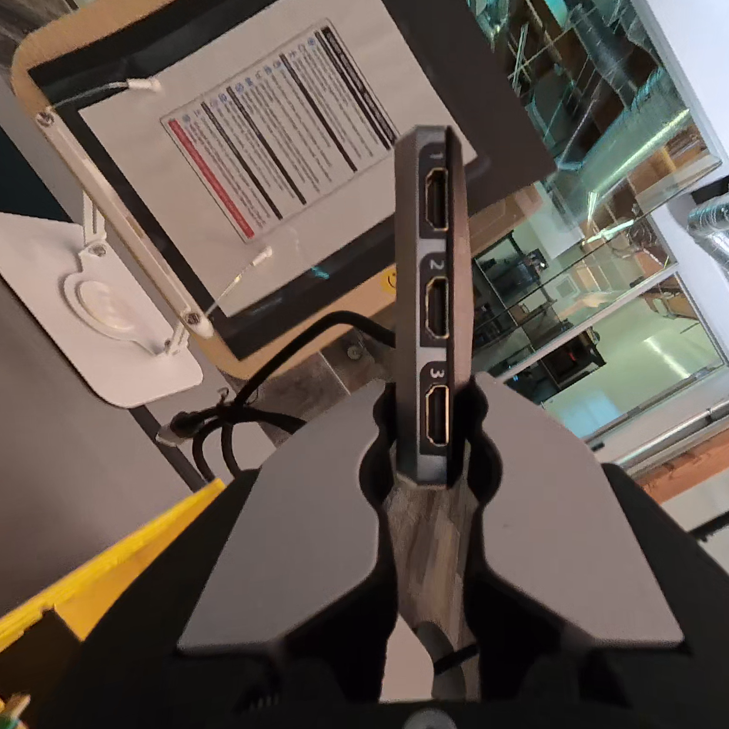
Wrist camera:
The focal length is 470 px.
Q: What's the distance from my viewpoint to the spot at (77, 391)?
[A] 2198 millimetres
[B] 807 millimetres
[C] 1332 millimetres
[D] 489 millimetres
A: D
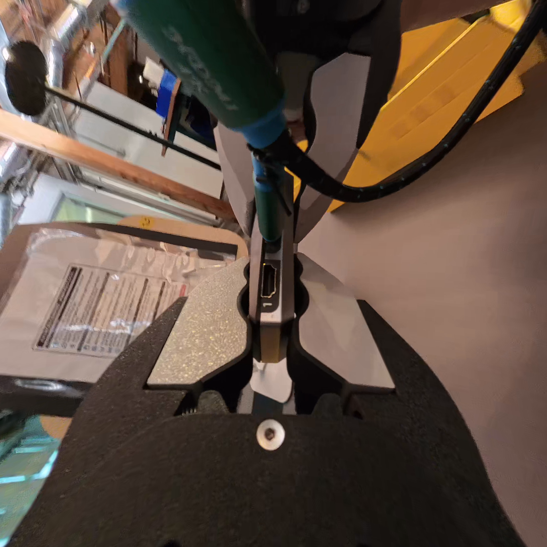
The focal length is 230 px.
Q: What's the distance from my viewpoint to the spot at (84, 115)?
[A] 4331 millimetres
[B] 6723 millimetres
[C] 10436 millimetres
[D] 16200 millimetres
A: A
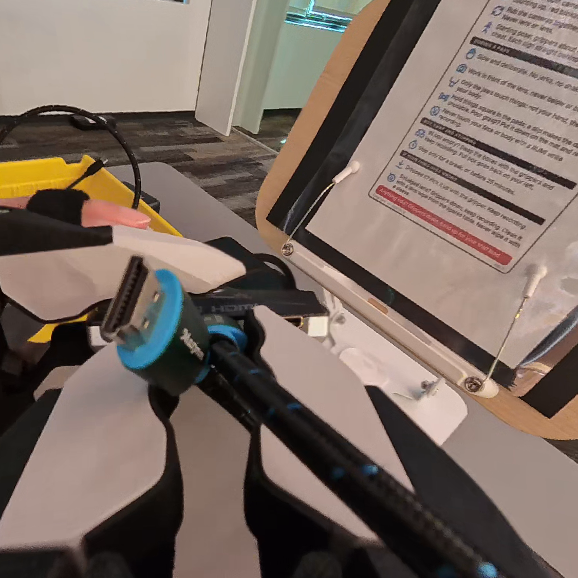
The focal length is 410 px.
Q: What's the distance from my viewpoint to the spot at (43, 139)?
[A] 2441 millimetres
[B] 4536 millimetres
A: A
